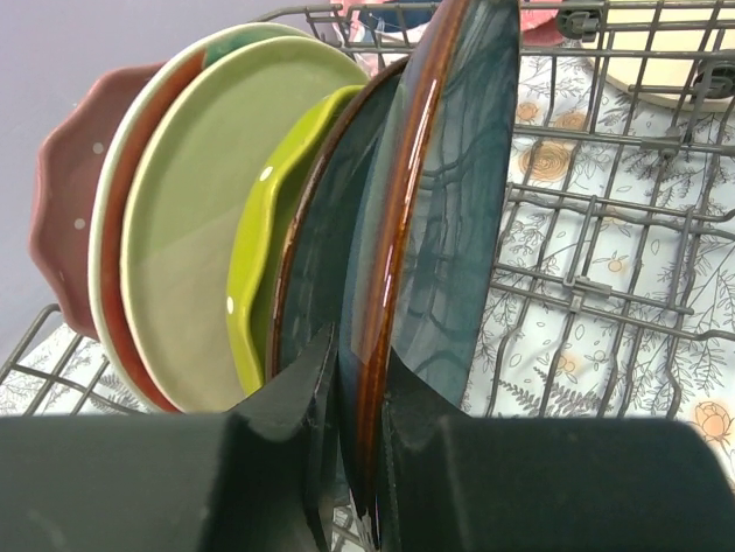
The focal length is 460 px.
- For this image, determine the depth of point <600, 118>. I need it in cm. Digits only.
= 36.4
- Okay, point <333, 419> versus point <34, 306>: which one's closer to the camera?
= point <333, 419>
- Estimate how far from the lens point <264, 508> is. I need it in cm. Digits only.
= 5.1
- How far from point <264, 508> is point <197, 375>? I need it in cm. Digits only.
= 16.9
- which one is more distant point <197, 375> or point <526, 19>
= point <526, 19>
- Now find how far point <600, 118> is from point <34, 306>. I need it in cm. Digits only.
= 53.5
